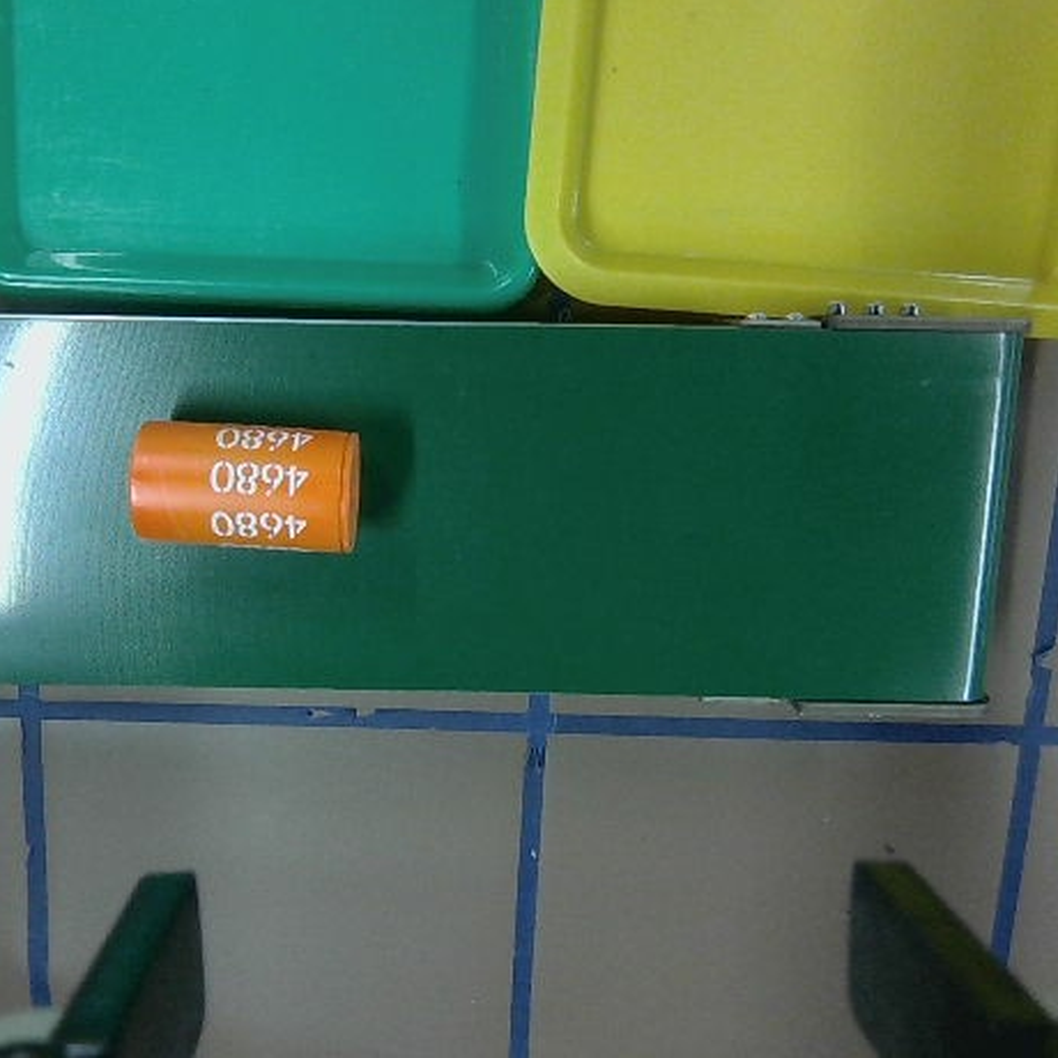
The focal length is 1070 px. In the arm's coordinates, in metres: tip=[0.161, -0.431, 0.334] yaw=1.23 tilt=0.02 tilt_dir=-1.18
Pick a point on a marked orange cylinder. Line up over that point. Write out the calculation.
Marked orange cylinder: pixel (208, 481)
Where the gripper would land: (480, 567)
Error right in the picture ≈ -0.099 m
Error up in the picture ≈ 0.040 m
Picture right, in the arm's axes = (cos(yaw), sin(yaw)) = (cos(1.23), sin(1.23)) = (0.334, 0.942)
Picture up, in the arm's axes = (-sin(yaw), cos(yaw)) = (-0.942, 0.334)
Move = error right × picture right + error up × picture up = -0.099 × (0.334, 0.942) + 0.040 × (-0.942, 0.334) = (-0.071, -0.080) m
New position = tip + move = (0.161, -0.431) + (-0.071, -0.080) = (0.090, -0.511) m
Distance to move = √((-0.071)² + (-0.080)²) = 0.107 m
Lined up before moving (within 0.02 m)? 0.107 ≥ 0.02, so no
